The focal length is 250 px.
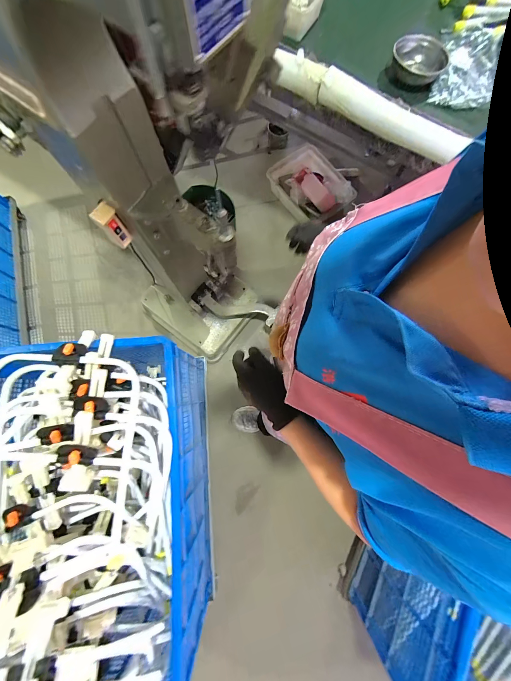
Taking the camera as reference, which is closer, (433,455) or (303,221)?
(433,455)

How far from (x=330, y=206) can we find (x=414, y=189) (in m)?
1.54

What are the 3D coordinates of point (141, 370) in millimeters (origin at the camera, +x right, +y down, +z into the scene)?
(-557, 148, 1239)

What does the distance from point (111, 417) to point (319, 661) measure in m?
1.52

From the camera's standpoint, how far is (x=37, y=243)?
1603mm

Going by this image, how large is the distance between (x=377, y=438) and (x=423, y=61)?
1.12 metres

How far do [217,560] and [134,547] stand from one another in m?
0.74

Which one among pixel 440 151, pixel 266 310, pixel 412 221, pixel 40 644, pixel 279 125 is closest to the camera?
pixel 412 221

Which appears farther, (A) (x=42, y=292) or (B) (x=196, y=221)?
(A) (x=42, y=292)

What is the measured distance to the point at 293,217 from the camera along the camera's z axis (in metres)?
1.71

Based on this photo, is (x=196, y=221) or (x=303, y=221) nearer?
(x=196, y=221)

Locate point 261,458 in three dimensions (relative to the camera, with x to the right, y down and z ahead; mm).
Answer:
(32, 679, 1461)

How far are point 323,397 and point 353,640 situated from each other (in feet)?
5.68

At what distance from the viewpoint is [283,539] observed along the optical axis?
1.25 m

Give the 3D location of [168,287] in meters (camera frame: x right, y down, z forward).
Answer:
(-0.458, -0.282, 1.342)

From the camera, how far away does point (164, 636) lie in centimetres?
64.1

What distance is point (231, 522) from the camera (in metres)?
1.27

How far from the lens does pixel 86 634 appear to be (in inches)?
25.41

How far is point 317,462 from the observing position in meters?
0.35

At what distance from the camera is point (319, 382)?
232 millimetres

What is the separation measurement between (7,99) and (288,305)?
65.6 centimetres

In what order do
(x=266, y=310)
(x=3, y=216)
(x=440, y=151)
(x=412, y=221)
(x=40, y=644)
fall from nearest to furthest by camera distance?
(x=412, y=221), (x=40, y=644), (x=440, y=151), (x=266, y=310), (x=3, y=216)

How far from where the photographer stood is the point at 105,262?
63.55 inches
